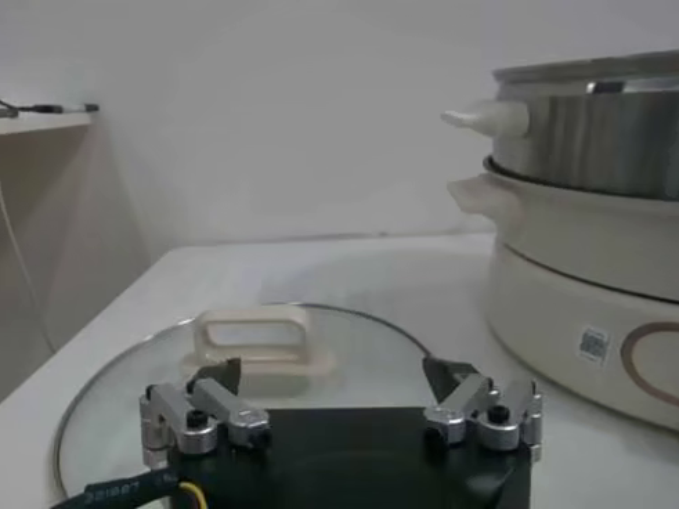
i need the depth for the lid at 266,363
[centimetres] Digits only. 32.7
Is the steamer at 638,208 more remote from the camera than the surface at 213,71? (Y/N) N.
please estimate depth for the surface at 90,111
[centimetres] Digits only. 63.3
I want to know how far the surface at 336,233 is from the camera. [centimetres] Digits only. 69.5
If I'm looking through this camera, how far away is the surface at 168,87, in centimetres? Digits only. 63.2
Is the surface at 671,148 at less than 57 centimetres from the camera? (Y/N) Y.
